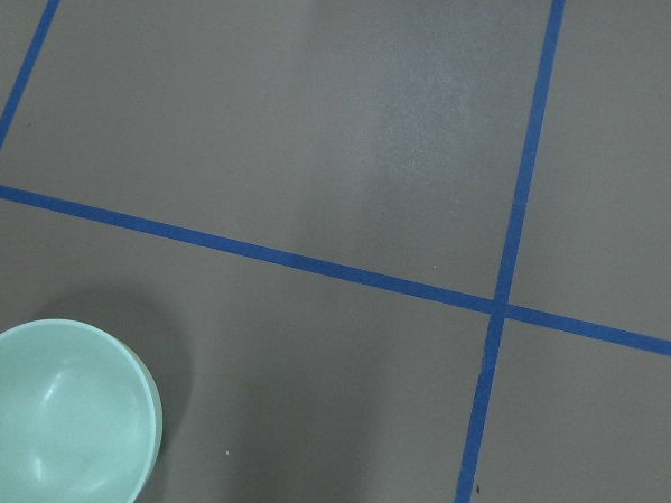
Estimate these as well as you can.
Q: Please estimate how far the surface at x=19, y=184 lies from the surface at x=64, y=219.
A: 48 mm.
Q: Report the depth value at the surface at x=319, y=287.
A: 371 mm.
Q: Quick check: how far is the surface at x=364, y=197 from the surface at x=58, y=49?
A: 277 mm.
Q: Give me the range from the camera to the surface at x=58, y=49.
A: 417 mm.
Q: Along the viewing direction, how far away is the surface at x=207, y=52?
A: 409 mm.
Q: Range to the surface at x=364, y=197?
A: 381 mm.
